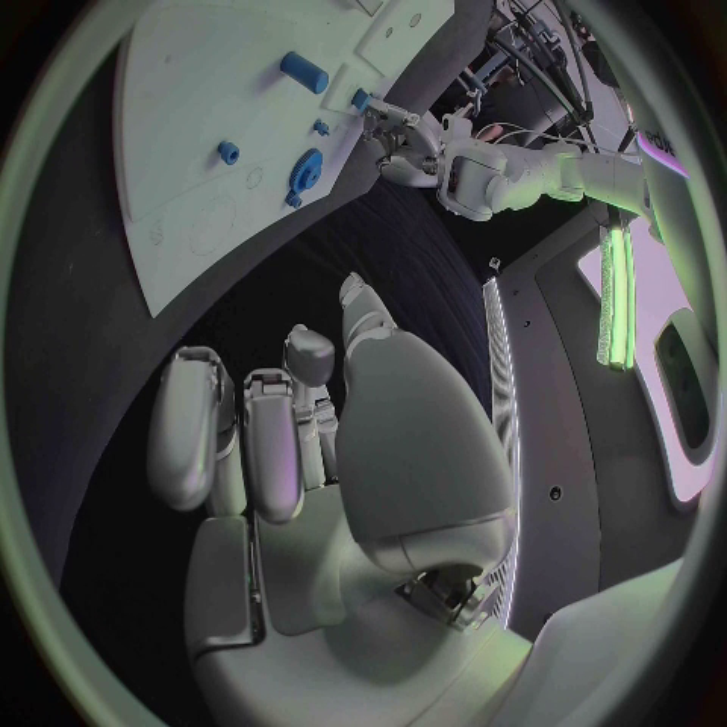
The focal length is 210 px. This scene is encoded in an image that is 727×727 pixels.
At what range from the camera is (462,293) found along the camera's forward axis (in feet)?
6.833

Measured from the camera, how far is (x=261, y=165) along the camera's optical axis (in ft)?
0.584

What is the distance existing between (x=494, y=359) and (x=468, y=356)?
27.99 inches

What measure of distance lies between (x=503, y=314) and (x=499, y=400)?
1063 millimetres

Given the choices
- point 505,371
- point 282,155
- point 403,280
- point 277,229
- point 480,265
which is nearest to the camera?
point 282,155

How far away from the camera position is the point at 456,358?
1.596 metres

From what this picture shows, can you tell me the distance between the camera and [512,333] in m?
2.078

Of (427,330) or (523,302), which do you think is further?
(523,302)

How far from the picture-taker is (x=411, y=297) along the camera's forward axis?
1367mm

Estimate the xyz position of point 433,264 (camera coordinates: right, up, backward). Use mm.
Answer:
(720, 749, -1769)

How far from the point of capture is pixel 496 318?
2.394 metres

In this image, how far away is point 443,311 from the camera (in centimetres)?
163.4

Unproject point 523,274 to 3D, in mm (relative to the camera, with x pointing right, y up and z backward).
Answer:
(2377, 1014, -2258)

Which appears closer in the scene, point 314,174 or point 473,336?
point 314,174

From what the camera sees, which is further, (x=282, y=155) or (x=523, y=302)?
(x=523, y=302)

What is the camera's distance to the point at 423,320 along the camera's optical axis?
1.397 m

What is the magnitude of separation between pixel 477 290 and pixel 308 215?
2885 millimetres

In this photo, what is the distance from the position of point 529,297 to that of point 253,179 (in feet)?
9.993

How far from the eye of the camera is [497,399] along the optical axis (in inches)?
74.45

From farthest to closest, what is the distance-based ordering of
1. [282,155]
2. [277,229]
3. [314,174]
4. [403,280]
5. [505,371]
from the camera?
[505,371] > [403,280] > [277,229] > [314,174] > [282,155]

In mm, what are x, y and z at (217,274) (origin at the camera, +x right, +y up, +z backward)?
(-215, 108, -258)

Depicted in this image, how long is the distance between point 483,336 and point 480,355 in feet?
1.142

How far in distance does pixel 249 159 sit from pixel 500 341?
278.6 centimetres
